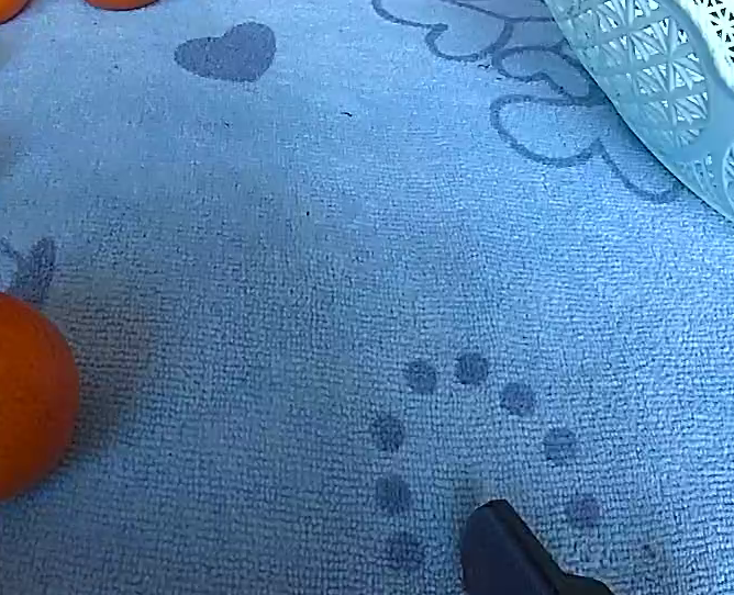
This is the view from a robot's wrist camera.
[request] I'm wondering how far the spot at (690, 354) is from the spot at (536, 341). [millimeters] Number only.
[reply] 41
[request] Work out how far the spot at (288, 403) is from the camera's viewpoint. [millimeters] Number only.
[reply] 127
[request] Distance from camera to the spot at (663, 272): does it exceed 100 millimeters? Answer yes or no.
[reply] yes
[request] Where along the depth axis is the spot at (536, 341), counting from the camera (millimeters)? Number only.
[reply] 145
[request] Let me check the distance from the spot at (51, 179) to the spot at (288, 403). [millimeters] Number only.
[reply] 84
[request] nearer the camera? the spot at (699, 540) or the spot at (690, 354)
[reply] spot at (699, 540)
